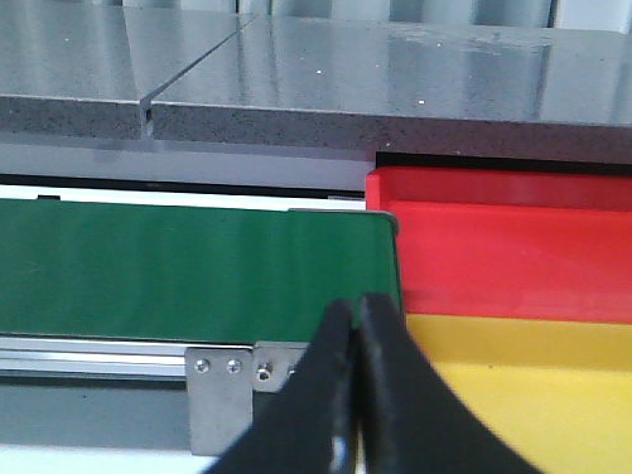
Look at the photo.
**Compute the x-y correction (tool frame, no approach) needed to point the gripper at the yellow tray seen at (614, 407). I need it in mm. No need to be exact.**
150 to the right; 186 down

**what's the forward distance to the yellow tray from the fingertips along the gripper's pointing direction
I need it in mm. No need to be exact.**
200

